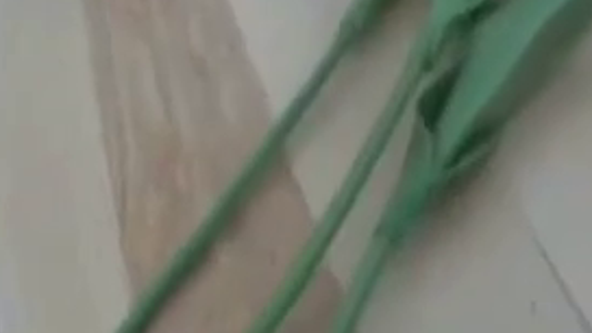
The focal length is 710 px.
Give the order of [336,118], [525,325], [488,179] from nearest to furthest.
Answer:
[525,325]
[488,179]
[336,118]

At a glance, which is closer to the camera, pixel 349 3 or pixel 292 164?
pixel 292 164

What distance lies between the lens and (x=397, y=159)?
174 mm

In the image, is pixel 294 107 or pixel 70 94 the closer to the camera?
pixel 294 107

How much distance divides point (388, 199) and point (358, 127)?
0.026 meters

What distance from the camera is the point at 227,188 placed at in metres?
0.176

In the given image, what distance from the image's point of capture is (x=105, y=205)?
0.181 meters

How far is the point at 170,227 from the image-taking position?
0.172 meters

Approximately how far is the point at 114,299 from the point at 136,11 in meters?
0.108

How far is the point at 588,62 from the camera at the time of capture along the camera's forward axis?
18.3 centimetres

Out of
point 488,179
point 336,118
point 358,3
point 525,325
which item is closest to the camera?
point 525,325

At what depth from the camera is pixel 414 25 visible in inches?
8.04

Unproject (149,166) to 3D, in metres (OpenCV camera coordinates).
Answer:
(-0.039, 0.000, 0.187)

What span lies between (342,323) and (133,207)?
0.064 m

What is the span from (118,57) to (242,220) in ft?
0.260

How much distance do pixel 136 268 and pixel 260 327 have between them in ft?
0.119

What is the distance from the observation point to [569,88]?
0.585ft

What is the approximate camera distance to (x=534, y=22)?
0.165 meters

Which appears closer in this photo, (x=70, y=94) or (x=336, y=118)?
(x=336, y=118)

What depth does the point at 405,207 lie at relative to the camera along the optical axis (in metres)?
0.158

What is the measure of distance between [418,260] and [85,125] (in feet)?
0.342

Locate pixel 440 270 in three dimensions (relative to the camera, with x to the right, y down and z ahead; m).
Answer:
(0.031, 0.023, 0.151)

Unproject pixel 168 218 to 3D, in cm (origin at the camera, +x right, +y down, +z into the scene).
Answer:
(-3.2, 1.3, 17.4)
